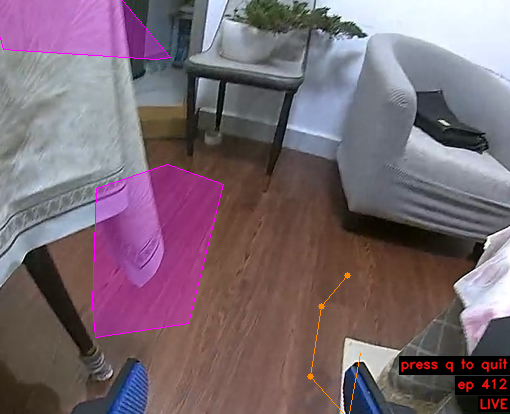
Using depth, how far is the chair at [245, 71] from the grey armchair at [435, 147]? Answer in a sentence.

A straight line from the chair at [245, 71] to the grey armchair at [435, 147] would be 66 centimeters long.

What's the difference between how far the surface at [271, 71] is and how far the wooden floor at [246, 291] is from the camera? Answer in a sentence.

Taking the wooden floor at [246, 291] as the reference, the surface at [271, 71] is farther away by 32 centimeters.

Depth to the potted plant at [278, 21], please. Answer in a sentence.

From where the picture was taken, the potted plant at [278, 21] is about 118 centimeters away.

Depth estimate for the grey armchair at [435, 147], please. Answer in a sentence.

In camera coordinates, the grey armchair at [435, 147] has a depth of 114 centimeters.

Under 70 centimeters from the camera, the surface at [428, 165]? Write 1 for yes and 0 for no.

0

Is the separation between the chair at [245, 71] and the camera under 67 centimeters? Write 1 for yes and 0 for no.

0

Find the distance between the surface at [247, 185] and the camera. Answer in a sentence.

The camera sees the surface at [247, 185] at a depth of 145 centimeters.

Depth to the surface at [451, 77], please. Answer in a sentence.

Along the camera's viewing axis, the surface at [451, 77] is 139 centimeters out.

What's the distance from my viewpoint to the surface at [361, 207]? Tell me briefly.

The surface at [361, 207] is at a depth of 120 centimeters.

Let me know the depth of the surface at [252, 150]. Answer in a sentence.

The distance from the camera to the surface at [252, 150] is 174 centimeters.

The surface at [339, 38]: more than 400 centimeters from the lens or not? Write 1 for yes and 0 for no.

0

